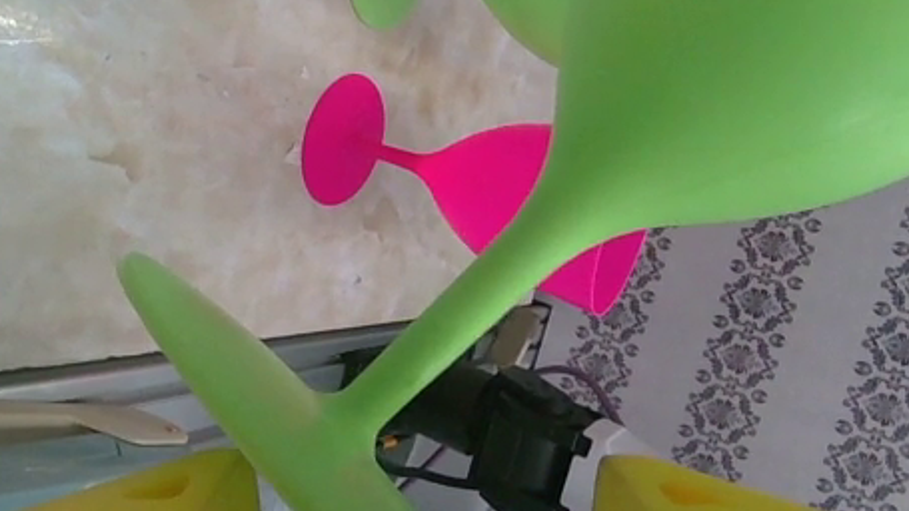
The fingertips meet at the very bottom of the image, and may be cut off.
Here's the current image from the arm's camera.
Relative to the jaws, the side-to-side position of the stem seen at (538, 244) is 0.016 meters right.
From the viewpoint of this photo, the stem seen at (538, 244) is 0.114 meters away.
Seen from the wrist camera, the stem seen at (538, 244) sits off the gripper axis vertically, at 0.016 meters up.
